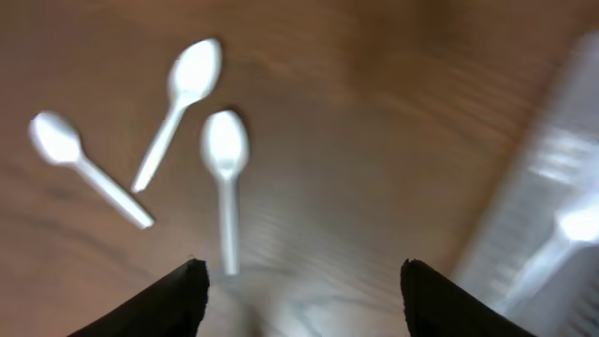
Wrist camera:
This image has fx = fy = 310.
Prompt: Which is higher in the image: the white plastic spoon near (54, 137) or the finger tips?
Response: the white plastic spoon near (54, 137)

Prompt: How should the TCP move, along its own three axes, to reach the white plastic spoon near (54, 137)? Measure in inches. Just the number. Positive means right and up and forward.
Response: [-10.3, -1.4, 9.0]

